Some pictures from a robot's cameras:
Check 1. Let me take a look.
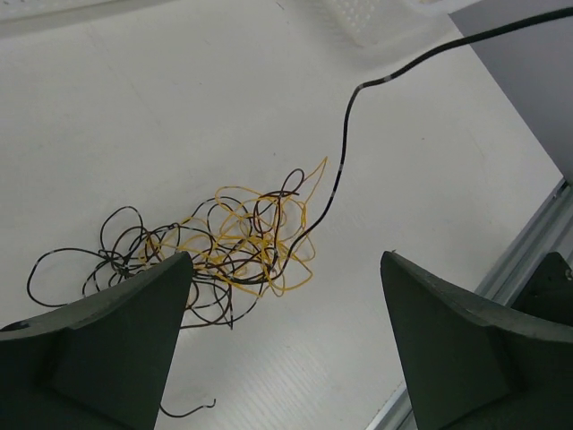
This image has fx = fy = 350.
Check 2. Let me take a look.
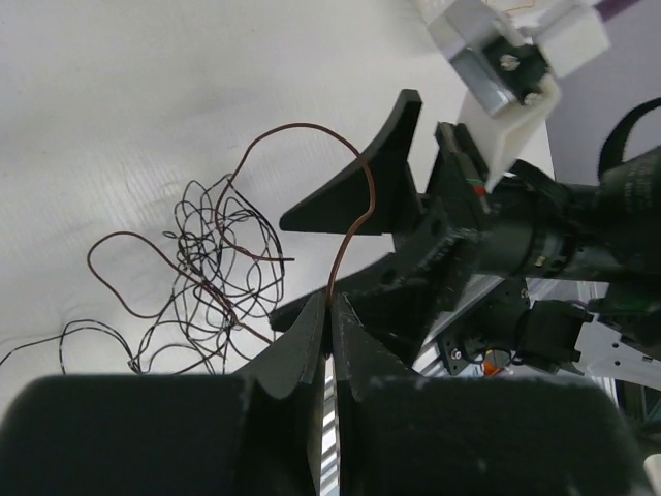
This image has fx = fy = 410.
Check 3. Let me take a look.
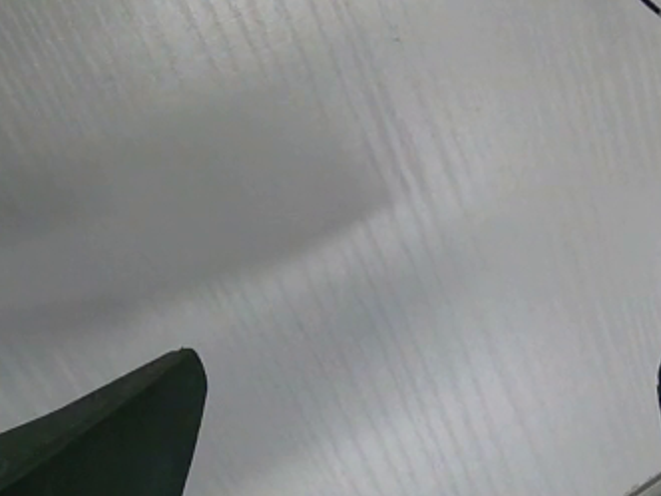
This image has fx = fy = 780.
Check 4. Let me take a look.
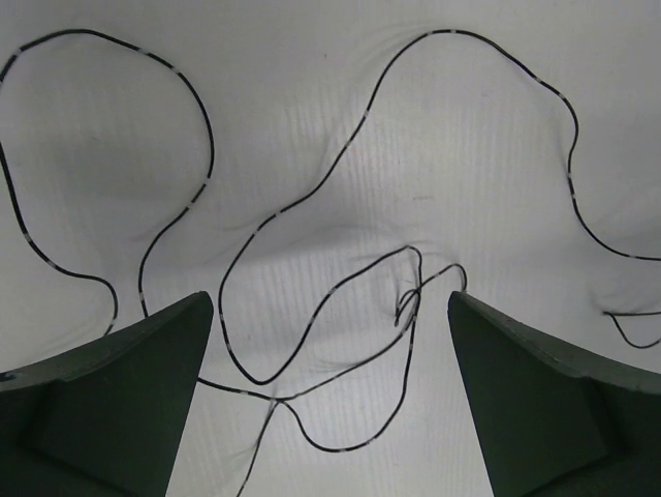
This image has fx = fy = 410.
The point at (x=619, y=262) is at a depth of 23.4 cm.
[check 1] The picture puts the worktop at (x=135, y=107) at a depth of 31.4 cm.
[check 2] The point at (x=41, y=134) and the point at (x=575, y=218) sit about 36.0 cm from each other.
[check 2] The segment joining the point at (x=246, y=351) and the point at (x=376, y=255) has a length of 18.3 cm.
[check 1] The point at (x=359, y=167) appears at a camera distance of 39.1 cm.
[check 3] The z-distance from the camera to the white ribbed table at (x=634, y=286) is 22.8 cm.
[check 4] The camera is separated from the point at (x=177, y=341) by 11.7 cm.
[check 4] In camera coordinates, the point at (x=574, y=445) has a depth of 7.3 cm.
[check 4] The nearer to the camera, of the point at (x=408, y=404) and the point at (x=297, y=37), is the point at (x=297, y=37).
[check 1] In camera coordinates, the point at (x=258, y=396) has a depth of 28.9 cm.
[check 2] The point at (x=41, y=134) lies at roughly 29.6 cm from the camera.
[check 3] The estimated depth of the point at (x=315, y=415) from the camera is 20.7 cm.
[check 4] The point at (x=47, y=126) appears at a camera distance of 15.5 cm.
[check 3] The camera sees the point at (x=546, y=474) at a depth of 24.1 cm.
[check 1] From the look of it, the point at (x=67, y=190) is 27.6 cm from the camera.
